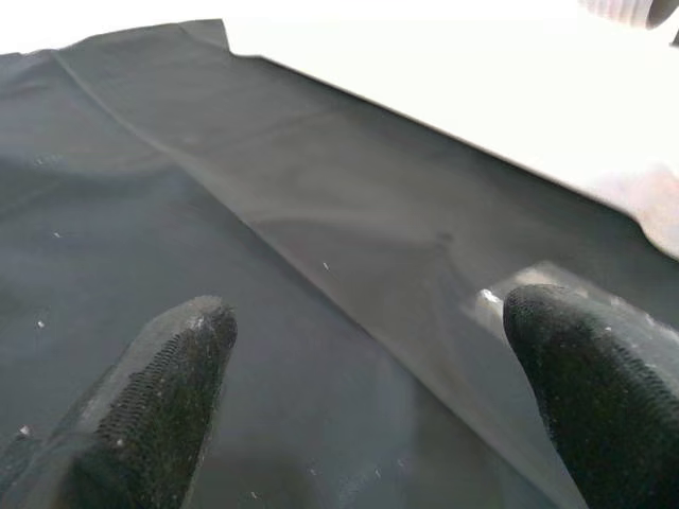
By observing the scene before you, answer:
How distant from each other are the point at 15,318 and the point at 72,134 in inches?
8.03

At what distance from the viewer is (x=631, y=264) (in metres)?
0.22

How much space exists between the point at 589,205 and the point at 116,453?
0.901 feet

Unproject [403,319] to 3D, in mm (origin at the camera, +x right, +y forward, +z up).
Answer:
(27, 192, -29)

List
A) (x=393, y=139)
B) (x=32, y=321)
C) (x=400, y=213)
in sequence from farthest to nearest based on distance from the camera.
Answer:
1. (x=393, y=139)
2. (x=400, y=213)
3. (x=32, y=321)

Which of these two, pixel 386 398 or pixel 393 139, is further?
pixel 393 139

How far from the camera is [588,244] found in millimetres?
232

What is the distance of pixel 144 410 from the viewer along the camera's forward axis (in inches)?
2.53

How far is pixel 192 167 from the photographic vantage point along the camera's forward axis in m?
0.30

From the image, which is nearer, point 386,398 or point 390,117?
point 386,398

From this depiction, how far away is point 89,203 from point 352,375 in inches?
7.90

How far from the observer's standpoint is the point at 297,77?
0.42m

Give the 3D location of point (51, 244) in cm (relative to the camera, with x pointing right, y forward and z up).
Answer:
(-15.8, 23.3, 0.6)

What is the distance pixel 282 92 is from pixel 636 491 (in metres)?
0.40

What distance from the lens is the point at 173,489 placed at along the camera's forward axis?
6.8cm

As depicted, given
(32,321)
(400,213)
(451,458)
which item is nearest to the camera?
(451,458)

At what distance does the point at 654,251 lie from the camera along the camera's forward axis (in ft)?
0.75

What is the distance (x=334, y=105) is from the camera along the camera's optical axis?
0.38 meters

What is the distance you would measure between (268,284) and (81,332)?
0.08 meters

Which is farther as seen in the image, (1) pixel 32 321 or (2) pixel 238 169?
(2) pixel 238 169

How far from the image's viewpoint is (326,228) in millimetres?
243

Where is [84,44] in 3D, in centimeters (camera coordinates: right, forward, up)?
(-32.1, 53.4, 26.1)
